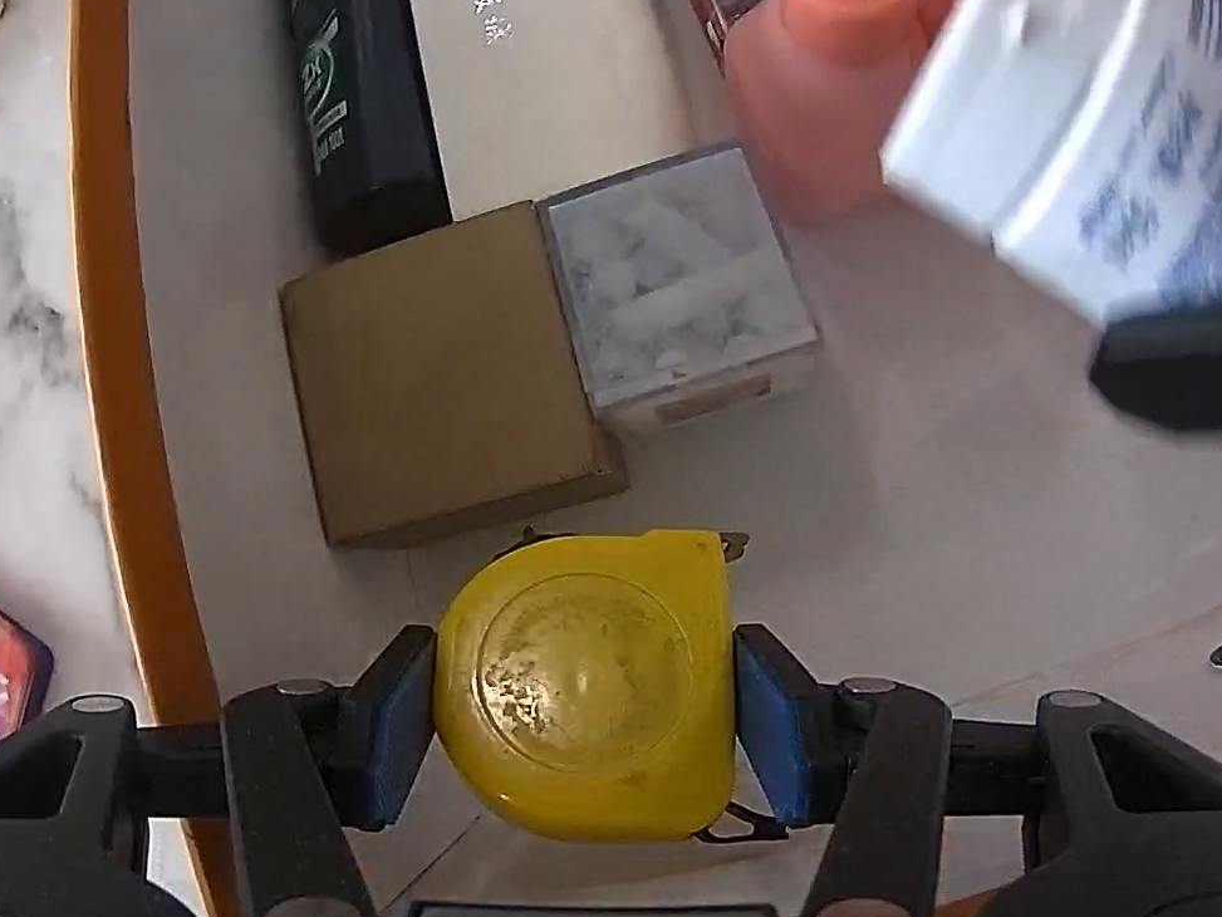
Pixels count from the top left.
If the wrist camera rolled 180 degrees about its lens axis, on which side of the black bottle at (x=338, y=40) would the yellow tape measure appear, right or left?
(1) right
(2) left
(2)
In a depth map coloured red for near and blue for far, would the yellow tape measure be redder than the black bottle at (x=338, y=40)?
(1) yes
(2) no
(1)
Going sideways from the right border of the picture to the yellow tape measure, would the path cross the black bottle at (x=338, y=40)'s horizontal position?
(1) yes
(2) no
(2)
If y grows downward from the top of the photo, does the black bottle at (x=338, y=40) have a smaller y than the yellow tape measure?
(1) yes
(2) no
(1)
